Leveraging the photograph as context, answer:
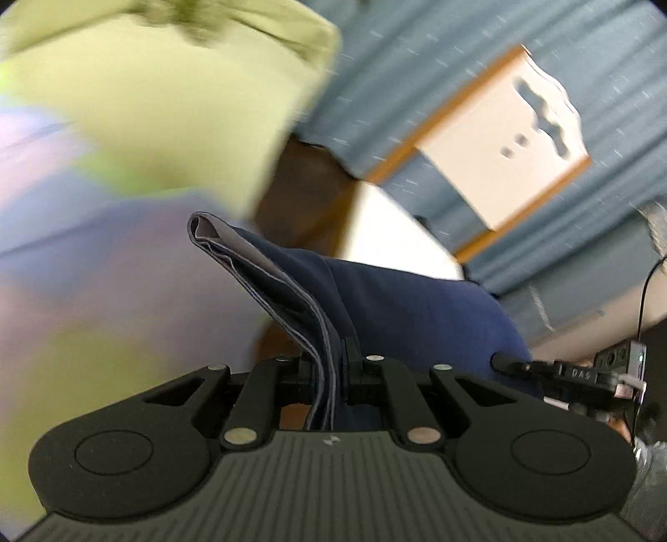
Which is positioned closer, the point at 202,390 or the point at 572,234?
the point at 202,390

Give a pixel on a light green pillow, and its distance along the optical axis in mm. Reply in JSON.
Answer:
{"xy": [166, 112], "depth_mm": 407}

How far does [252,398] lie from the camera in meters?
0.075

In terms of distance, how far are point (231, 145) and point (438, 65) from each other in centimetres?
108.7

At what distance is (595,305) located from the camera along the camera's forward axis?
145.6 centimetres

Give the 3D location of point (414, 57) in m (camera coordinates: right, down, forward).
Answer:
(0.345, -0.928, 1.059)

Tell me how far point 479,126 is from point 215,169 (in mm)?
570

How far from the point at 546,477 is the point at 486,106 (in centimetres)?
72.8

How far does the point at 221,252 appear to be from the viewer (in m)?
0.128

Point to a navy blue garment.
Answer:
(399, 308)

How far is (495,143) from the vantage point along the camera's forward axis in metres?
0.614

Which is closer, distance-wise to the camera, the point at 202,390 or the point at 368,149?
the point at 202,390

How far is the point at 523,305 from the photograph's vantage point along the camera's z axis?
1.858 metres

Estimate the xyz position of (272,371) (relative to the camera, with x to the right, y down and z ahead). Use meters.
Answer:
(-0.020, 0.031, 0.093)

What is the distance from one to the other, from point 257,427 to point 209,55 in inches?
31.60

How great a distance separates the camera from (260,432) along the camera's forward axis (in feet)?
0.201

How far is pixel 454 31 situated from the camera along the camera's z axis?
0.919m

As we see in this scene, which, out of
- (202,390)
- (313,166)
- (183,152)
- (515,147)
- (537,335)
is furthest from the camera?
(537,335)

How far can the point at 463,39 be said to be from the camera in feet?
3.080
